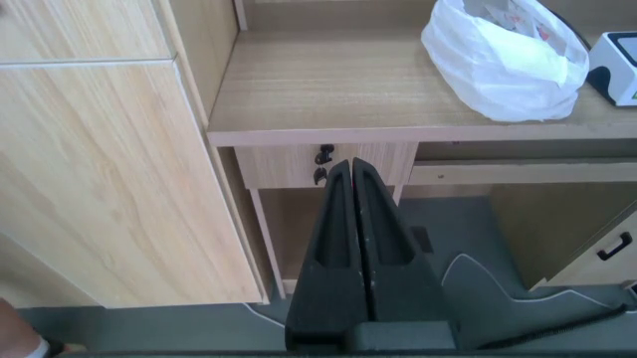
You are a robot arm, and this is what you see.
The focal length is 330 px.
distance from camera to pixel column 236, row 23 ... 64.7 cm.
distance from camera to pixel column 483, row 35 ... 41.6 cm.
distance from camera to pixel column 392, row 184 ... 58.5 cm.
